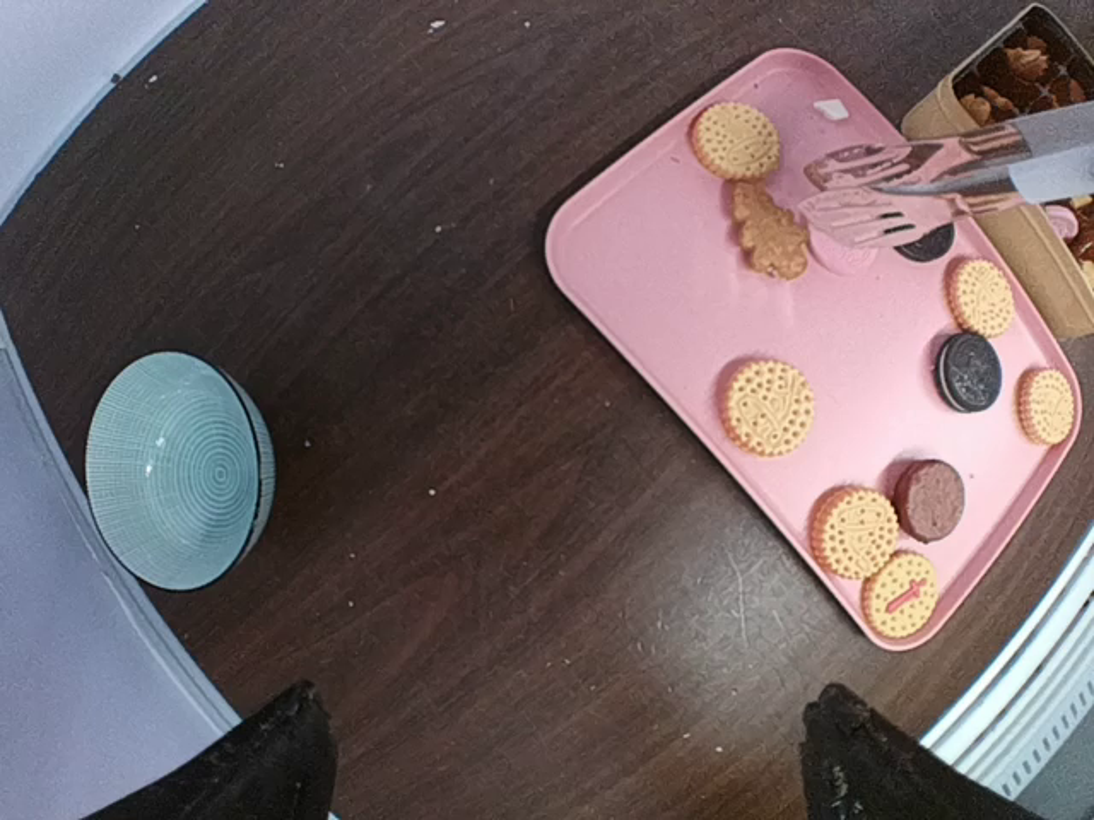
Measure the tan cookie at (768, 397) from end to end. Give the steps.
Physical size ≈ 4.7 cm
Edge pixels: (768, 361), (768, 456)
Size in the image = 456 - 361 = 95 px
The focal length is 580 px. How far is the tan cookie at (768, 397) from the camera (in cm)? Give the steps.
Distance from the camera = focal length · physical size / size in the image = 580 · 4.7 / 95 = 28.7 cm
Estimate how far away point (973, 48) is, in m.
0.29
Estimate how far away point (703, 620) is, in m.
0.28
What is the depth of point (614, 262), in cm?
27.7
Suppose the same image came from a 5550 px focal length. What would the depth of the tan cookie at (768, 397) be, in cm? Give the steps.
Distance from the camera = focal length · physical size / size in the image = 5550 · 4.7 / 95 = 274.6 cm
